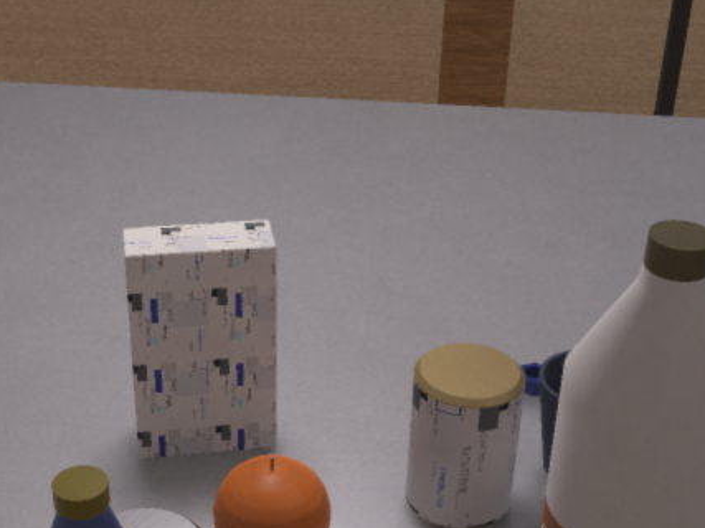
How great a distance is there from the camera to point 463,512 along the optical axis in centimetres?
85.8

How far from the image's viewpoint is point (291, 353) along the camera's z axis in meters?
1.056

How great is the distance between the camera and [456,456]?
2.742 ft

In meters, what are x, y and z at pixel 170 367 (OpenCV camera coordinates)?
(-0.127, 0.072, 0.893)

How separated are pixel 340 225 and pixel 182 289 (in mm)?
412

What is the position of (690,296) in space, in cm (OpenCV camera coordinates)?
(15.3, 1.5, 58.3)

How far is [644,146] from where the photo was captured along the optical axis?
1449mm

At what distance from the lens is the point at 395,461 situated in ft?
3.068

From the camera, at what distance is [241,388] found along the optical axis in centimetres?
91.3

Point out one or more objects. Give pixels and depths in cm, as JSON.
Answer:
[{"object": "bottle", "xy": [631, 510], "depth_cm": 60.9}, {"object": "box", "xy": [203, 337], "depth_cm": 88.7}]

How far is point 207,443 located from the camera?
36.65 inches

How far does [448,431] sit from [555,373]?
132 millimetres

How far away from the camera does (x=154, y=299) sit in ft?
2.837
